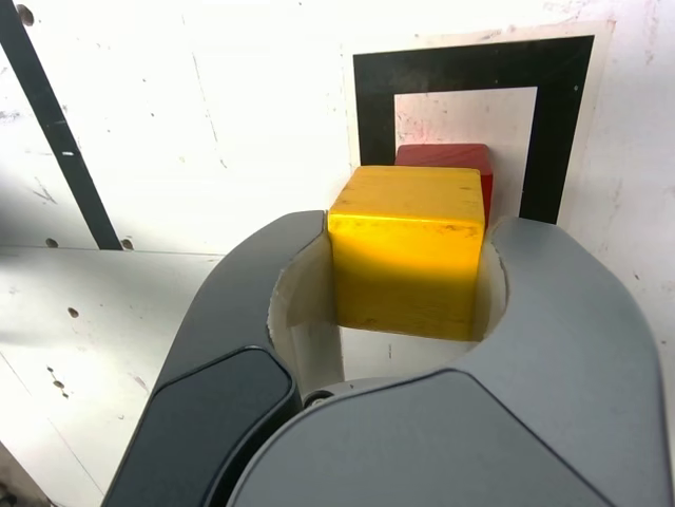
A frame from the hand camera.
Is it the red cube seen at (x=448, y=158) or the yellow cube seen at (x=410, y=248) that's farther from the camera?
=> the red cube
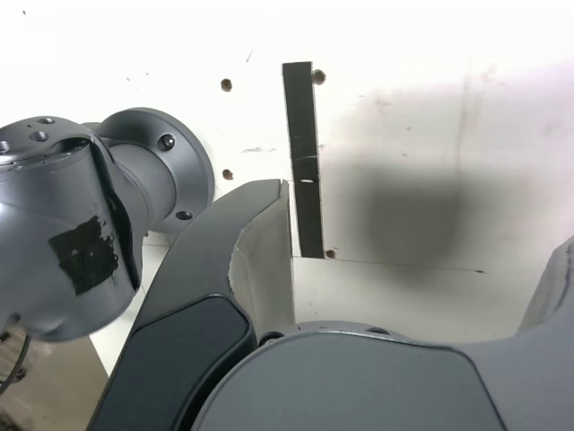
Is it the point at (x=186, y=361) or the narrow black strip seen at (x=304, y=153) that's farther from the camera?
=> the narrow black strip seen at (x=304, y=153)
